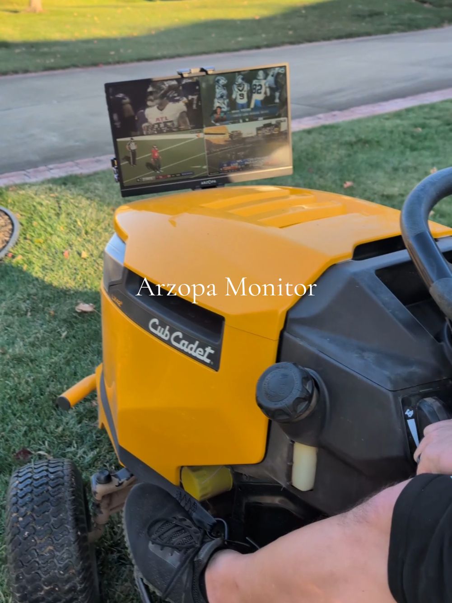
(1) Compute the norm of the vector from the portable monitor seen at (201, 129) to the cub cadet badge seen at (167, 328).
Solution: 1.8 ft
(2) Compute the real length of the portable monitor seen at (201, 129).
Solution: 1.2 ft
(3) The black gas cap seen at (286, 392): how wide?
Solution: 0.3 ft
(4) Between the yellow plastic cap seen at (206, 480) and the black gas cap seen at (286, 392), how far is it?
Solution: 1.1 ft
